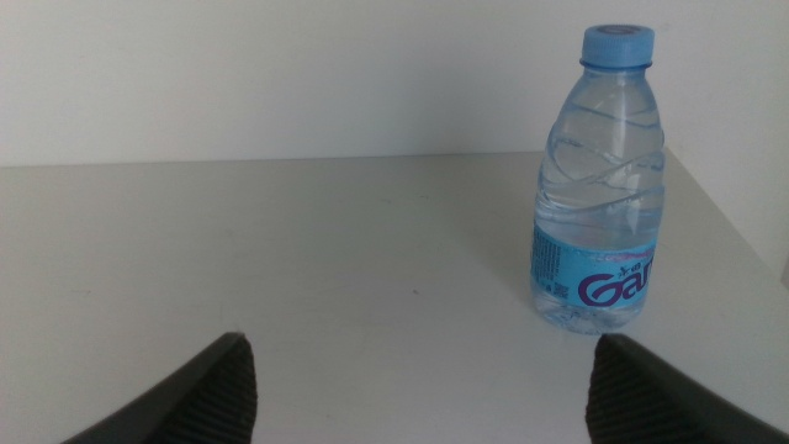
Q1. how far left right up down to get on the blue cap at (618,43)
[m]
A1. right: 0.095 meters, up: 0.058 meters

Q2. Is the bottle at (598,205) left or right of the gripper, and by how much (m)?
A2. right: 0.098 meters

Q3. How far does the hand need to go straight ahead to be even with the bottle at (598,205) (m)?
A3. 0.173 meters

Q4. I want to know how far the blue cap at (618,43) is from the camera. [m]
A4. 0.256 meters

